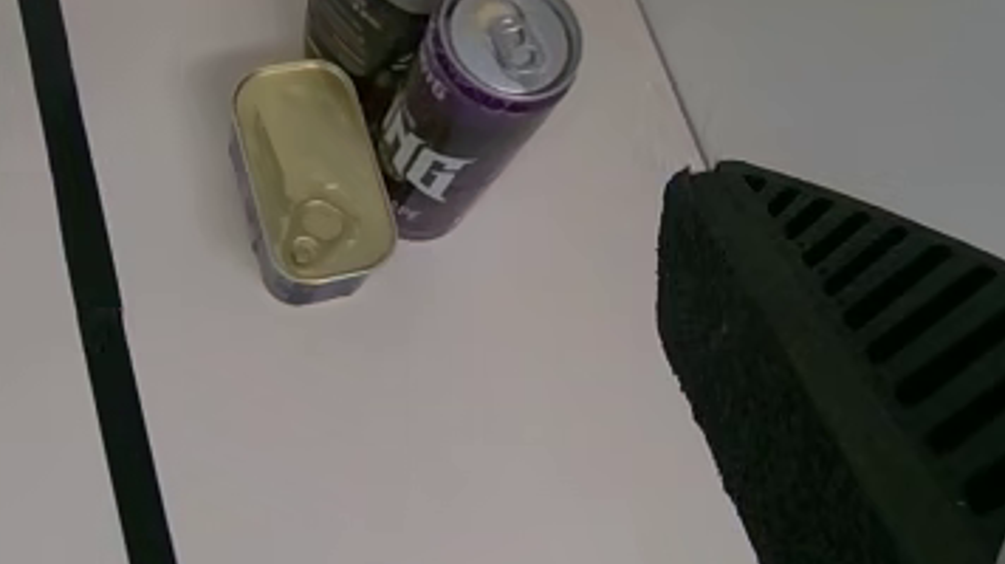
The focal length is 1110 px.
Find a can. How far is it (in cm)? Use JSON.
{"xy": [495, 63], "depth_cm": 39.9}
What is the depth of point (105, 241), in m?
0.496
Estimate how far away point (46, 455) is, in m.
0.453
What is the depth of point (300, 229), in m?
0.467
